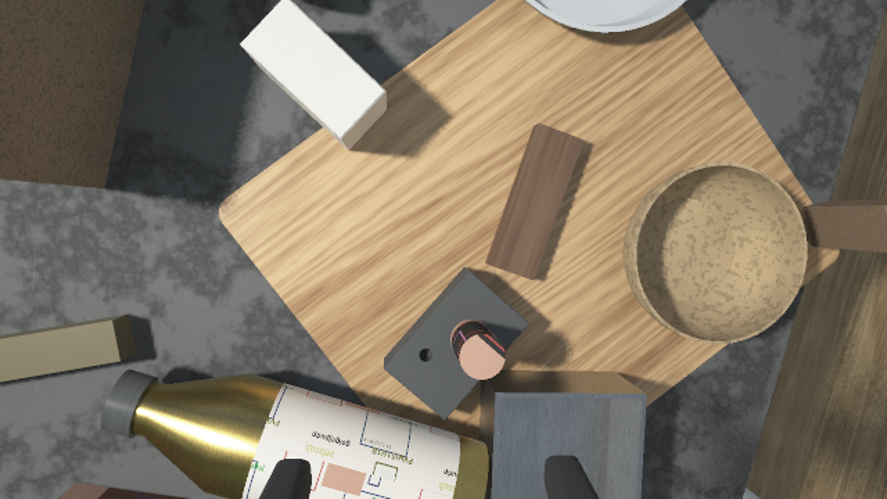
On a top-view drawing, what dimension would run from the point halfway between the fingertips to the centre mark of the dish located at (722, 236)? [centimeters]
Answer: 16
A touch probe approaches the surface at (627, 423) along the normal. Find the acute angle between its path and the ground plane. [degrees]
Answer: 0
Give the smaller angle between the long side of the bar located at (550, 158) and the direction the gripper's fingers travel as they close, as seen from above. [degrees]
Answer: 70
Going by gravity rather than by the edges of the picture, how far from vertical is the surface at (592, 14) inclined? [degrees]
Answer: 90
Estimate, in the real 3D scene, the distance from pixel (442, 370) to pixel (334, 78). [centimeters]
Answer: 15
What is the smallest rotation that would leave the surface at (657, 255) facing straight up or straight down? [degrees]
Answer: 0
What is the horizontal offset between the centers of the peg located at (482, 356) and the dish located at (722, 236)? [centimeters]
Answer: 13
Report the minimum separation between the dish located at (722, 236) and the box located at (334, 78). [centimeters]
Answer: 14
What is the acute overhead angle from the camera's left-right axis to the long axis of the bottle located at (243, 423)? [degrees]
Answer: 18
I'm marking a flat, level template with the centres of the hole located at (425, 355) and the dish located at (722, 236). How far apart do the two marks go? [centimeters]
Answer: 16
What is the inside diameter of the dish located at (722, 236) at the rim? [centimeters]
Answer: 9
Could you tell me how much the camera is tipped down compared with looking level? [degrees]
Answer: 84
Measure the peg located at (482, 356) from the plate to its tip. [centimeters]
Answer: 4
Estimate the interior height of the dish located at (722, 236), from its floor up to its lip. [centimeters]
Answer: 4
